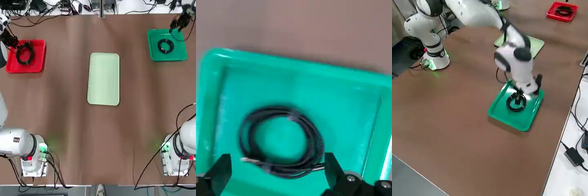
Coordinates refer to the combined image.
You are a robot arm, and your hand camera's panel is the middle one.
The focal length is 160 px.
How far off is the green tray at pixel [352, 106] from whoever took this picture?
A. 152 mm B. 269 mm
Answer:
B
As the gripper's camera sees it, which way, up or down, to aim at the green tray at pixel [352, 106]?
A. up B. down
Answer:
A
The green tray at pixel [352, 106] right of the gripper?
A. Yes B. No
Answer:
A
